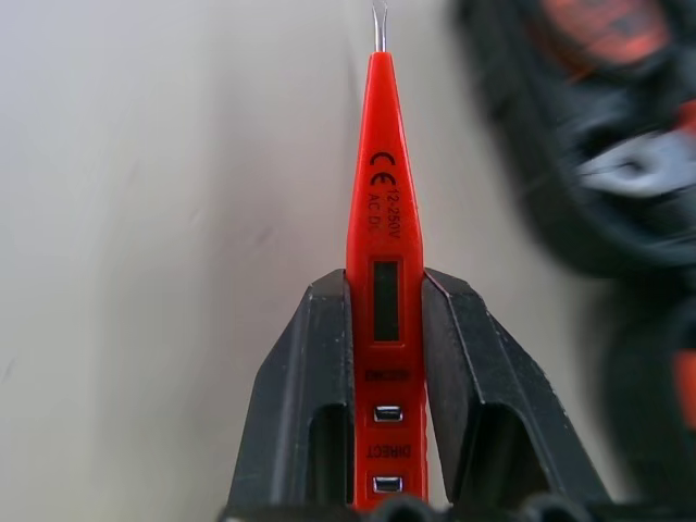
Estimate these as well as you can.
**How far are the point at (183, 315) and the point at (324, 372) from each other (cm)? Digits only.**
5.9

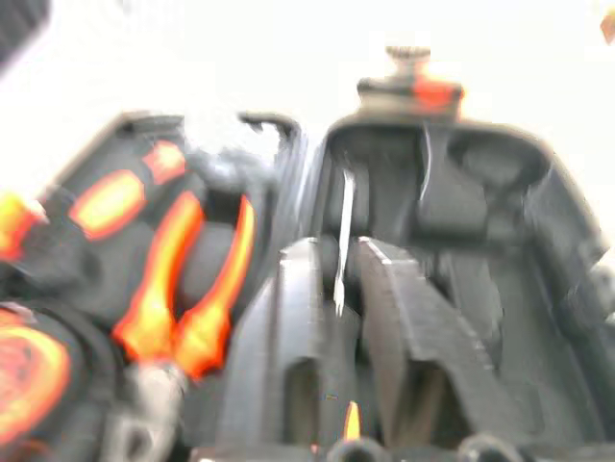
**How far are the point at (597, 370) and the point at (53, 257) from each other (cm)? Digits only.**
21.9

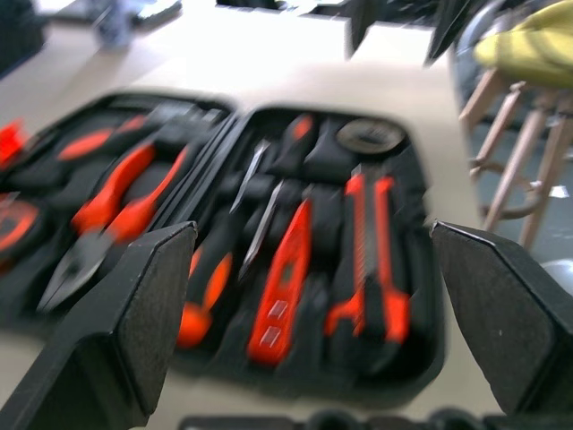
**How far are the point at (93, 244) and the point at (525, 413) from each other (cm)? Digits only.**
19.9

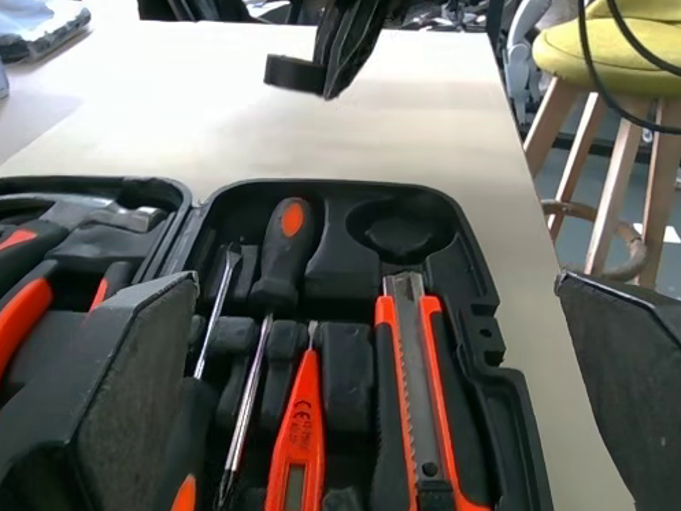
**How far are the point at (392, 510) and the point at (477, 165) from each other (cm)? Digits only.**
29.3

